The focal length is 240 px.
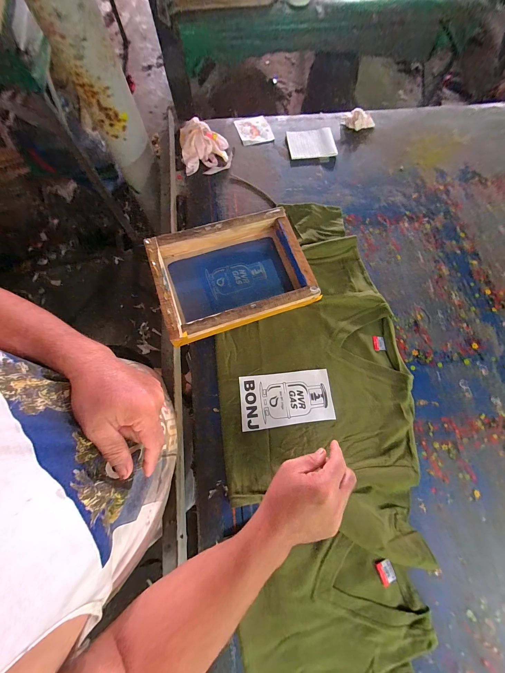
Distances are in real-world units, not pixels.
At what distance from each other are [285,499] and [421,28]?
1644 millimetres

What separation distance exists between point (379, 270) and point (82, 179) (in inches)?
67.19

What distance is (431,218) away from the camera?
0.596m

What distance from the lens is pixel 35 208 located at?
1.476 meters

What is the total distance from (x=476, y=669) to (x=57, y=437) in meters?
0.661

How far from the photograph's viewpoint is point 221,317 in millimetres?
450

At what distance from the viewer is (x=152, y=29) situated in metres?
1.767

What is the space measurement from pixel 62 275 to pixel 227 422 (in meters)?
1.663

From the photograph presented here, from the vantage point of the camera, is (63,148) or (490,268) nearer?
(490,268)

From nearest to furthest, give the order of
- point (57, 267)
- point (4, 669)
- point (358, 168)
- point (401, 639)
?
point (4, 669) → point (401, 639) → point (358, 168) → point (57, 267)

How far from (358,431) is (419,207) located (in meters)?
0.566

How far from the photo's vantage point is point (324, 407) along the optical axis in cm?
46.0

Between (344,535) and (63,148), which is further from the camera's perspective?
(63,148)

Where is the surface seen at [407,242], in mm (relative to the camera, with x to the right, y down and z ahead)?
(367, -225, 578)

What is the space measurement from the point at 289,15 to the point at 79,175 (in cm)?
125.5

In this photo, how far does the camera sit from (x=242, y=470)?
1.416 ft

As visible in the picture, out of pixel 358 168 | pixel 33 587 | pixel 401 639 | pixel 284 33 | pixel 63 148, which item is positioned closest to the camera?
pixel 33 587

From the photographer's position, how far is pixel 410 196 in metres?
0.614

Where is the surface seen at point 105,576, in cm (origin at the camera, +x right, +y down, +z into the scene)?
(-13.3, 21.8, 22.1)

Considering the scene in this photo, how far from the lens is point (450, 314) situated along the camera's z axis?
520 millimetres

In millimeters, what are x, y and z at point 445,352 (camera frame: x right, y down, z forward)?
(395, 32, 499)

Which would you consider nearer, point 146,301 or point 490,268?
point 490,268

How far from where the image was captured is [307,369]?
48.1cm
